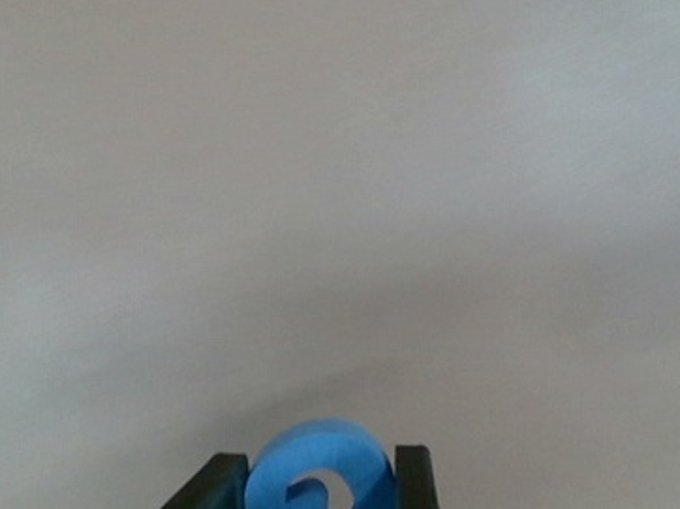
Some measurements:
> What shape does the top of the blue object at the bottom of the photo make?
A rounded, curling arch
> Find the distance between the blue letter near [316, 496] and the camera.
15.9 centimeters
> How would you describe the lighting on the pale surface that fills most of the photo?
Dim, with soft shadows
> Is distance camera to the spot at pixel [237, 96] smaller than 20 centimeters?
no
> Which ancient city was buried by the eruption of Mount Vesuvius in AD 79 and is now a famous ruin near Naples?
The Roman city of Pompeii was buried by the eruption.
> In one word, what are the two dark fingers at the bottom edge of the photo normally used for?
Gripping
